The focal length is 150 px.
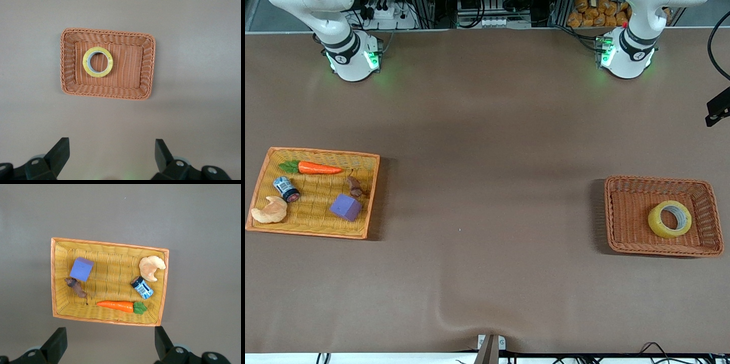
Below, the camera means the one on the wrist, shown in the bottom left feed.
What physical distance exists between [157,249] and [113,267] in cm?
17.4

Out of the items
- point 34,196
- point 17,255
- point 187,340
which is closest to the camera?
point 34,196

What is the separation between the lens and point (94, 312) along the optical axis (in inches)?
22.14

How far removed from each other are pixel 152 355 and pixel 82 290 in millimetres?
408

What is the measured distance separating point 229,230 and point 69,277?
24.41 inches

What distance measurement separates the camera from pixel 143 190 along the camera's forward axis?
524 mm

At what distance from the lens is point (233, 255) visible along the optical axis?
22.03 inches

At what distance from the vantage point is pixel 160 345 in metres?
0.127

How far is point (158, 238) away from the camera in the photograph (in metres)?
0.551

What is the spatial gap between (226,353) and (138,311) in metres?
0.435

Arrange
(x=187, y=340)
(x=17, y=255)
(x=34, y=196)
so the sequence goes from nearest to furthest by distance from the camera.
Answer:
(x=34, y=196), (x=17, y=255), (x=187, y=340)

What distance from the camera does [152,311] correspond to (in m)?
0.569

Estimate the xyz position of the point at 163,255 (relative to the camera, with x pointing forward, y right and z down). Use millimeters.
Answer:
(507, 146, -63)

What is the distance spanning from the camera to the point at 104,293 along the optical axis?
58.4 centimetres

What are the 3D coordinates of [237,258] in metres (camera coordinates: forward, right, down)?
(0.561, 0.445, -0.060)

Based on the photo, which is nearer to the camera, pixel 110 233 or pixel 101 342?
pixel 110 233

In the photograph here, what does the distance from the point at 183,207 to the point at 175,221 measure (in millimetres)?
57

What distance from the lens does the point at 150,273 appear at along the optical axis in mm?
521

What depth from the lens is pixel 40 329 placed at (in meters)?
0.614

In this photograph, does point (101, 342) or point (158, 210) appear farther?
point (101, 342)

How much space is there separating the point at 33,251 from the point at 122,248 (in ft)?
1.117

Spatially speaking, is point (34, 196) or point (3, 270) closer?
point (34, 196)

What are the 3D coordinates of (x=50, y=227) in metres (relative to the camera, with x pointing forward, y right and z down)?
(0.547, -0.255, -0.173)
